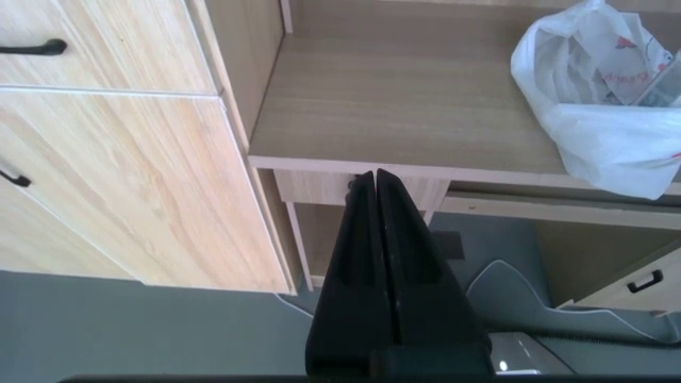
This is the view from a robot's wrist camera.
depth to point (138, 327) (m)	0.963
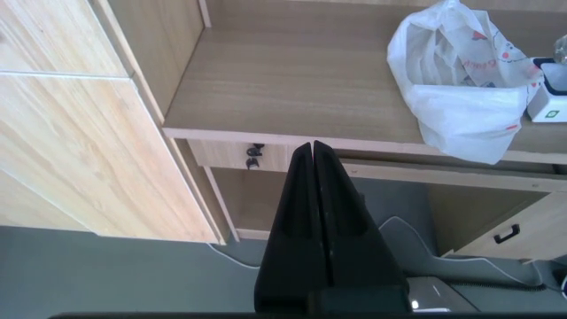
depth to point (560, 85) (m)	0.444
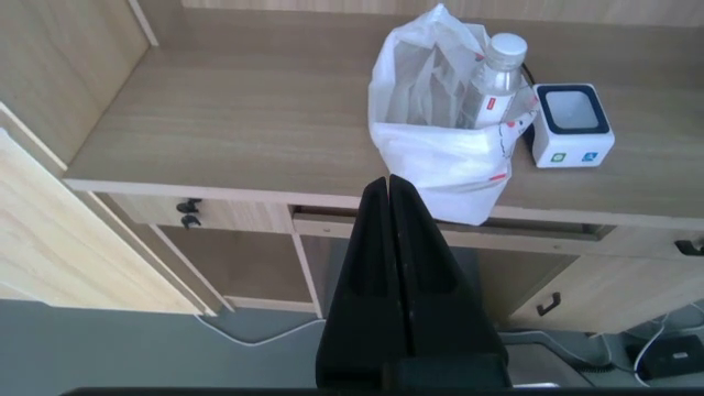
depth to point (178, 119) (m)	0.508
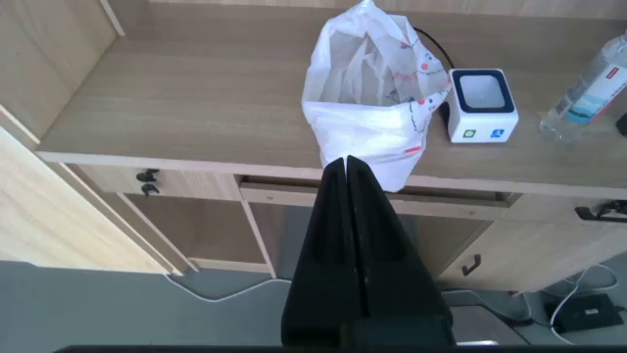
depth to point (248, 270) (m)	0.989
